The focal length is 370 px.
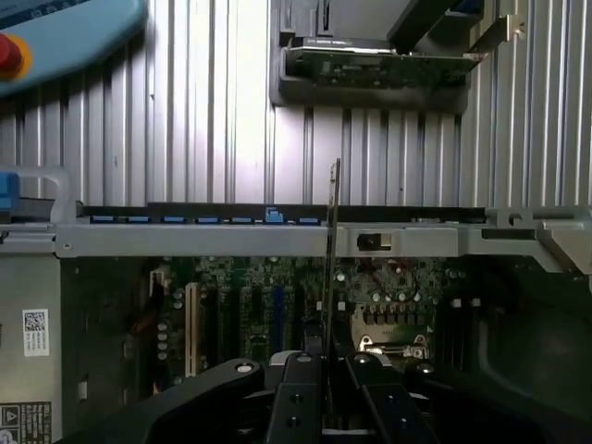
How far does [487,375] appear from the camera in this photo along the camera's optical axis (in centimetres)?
36.2

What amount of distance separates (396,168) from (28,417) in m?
0.349

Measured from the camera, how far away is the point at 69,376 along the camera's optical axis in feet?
0.682

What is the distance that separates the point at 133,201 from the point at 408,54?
280mm

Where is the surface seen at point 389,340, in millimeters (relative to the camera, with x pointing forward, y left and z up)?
(363, -95, -115)

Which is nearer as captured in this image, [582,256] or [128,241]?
[128,241]

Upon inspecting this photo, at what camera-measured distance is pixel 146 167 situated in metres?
0.352

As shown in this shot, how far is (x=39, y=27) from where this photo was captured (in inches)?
12.18

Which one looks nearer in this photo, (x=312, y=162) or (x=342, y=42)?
(x=342, y=42)

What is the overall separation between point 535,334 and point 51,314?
0.344 meters

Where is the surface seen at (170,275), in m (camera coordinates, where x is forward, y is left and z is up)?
(0.342, 0.117, -0.046)

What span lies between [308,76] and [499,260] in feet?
0.802

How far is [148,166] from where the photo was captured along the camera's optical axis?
0.353 meters

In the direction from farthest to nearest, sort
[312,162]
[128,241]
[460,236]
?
[312,162] > [460,236] > [128,241]

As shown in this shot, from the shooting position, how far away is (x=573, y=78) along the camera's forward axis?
0.392 m

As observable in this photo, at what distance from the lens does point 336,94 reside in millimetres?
362

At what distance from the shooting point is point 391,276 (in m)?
0.363

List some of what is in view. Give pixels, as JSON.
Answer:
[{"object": "ram", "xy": [333, 231]}]
